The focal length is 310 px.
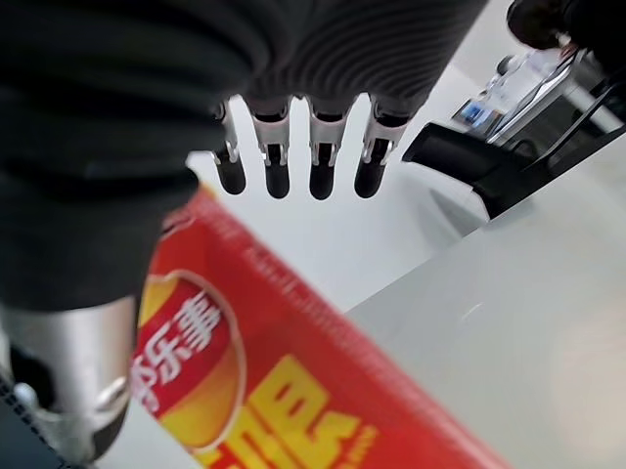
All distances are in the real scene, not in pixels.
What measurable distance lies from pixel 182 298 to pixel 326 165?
10.1 cm

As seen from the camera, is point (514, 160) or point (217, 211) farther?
point (514, 160)

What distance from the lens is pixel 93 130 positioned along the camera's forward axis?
4.7 cm

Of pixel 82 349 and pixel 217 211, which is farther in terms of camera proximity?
pixel 217 211

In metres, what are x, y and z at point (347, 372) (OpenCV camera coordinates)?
(0.020, 0.049, 0.122)

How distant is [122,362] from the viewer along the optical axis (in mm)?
72

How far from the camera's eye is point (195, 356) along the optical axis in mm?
134

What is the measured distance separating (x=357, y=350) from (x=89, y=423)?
0.292 feet

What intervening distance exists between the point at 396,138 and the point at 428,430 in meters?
0.118

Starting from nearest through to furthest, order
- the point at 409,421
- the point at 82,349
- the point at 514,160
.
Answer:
the point at 82,349, the point at 409,421, the point at 514,160

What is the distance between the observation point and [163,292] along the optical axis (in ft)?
0.448

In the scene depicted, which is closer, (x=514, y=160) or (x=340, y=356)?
(x=340, y=356)

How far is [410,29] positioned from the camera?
0.066 meters

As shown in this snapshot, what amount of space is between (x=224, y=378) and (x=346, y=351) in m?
0.053

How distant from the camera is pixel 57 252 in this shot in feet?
0.175

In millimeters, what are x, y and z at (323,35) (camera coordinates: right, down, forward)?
(5, -46, 67)

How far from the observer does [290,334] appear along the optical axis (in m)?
0.127

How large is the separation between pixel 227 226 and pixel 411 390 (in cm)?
10.0

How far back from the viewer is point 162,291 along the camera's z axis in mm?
137

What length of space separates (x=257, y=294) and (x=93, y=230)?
0.271 feet

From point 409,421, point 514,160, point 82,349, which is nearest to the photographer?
point 82,349

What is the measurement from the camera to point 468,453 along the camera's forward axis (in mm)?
112

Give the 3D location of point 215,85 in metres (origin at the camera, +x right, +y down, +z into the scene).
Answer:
(-0.015, -0.030, 0.056)
